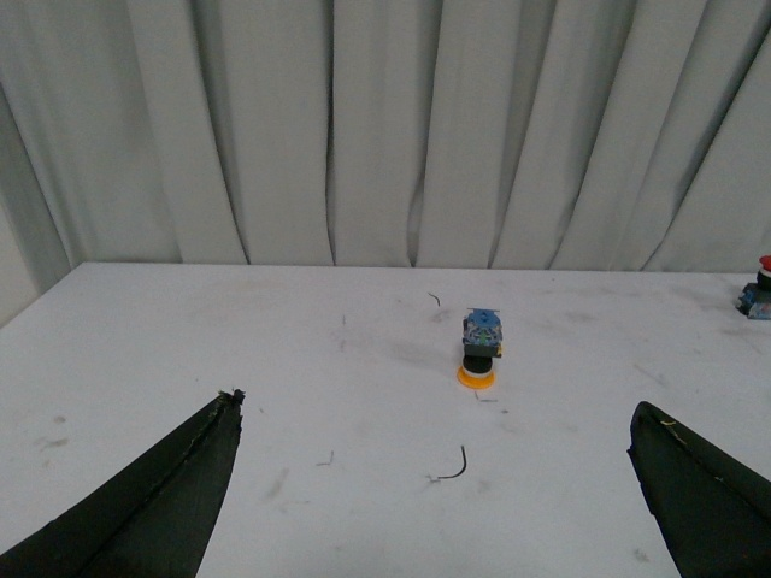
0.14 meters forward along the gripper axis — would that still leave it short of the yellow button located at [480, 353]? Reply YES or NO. YES.
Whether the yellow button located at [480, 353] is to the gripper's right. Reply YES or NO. YES.
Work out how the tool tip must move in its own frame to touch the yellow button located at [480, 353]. 0.081 meters to the right; 0.209 meters down; 0.294 meters forward.
